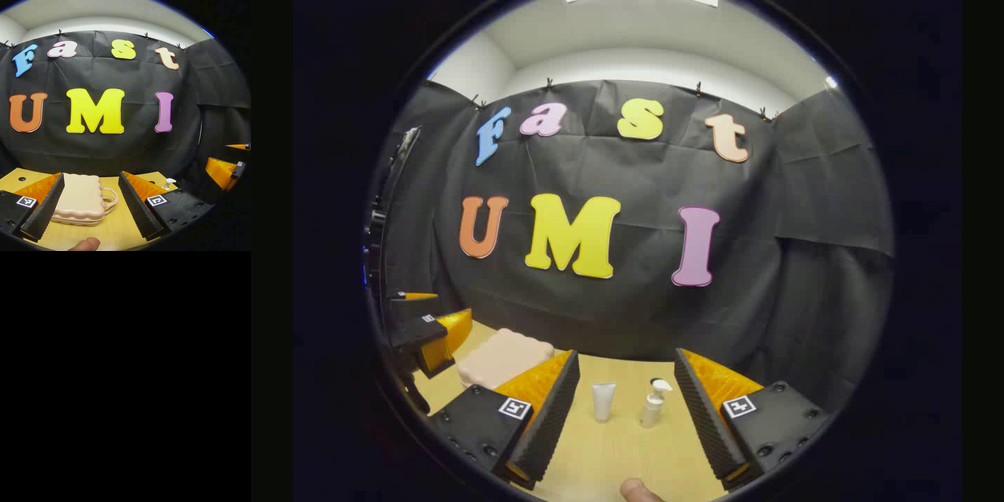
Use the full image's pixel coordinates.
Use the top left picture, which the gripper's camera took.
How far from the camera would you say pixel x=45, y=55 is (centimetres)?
46.3 centimetres
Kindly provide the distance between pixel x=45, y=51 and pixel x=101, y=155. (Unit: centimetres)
90.3 centimetres
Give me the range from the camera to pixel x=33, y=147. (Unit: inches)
18.2 inches
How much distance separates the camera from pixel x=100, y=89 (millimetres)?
576 millimetres
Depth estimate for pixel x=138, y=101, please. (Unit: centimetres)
64.2 centimetres
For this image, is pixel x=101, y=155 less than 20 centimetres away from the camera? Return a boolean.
false
